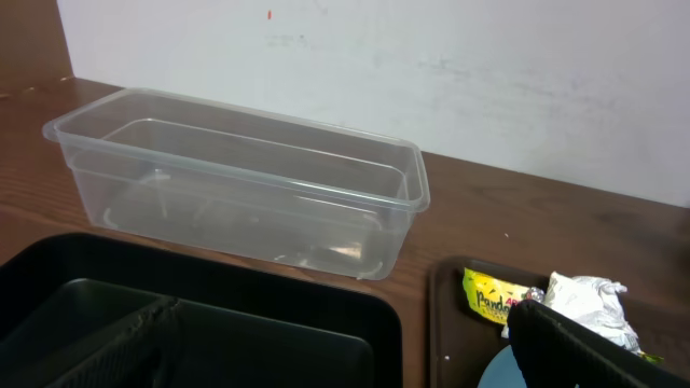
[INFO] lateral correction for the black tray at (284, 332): left by 0.048 m
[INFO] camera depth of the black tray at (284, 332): 0.268 m
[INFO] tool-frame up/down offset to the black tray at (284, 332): down by 0.140 m
